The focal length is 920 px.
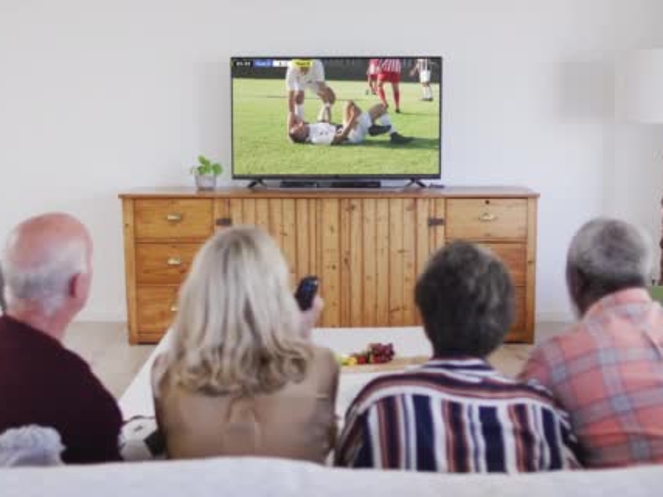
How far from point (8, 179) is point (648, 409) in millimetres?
4678

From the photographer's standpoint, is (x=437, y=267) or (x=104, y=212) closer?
(x=437, y=267)

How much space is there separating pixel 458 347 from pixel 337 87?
3.73 metres

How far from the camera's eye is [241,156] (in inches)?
209

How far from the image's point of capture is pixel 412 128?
528cm

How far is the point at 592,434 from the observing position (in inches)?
70.8

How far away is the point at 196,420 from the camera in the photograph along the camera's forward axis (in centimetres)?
171

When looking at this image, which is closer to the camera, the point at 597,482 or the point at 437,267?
the point at 597,482

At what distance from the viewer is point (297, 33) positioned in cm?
542

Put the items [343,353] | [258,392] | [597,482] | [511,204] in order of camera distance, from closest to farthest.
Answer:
[597,482]
[258,392]
[343,353]
[511,204]

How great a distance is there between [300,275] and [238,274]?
338cm

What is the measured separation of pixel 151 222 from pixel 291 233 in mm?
770

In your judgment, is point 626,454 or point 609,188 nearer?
point 626,454

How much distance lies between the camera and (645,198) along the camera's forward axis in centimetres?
554

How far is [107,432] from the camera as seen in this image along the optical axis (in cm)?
178

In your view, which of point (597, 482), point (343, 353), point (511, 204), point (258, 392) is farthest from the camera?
point (511, 204)

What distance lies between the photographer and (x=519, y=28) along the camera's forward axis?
17.8ft

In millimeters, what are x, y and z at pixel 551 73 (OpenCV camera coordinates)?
(1308, -1037, 5445)

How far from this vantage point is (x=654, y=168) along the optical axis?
5509 millimetres

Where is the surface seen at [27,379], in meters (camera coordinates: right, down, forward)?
(-0.56, 0.24, 1.69)

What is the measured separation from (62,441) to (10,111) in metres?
4.28

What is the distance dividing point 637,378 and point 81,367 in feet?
3.53

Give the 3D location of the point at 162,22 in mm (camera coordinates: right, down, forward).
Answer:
(-1008, -1345, 5458)
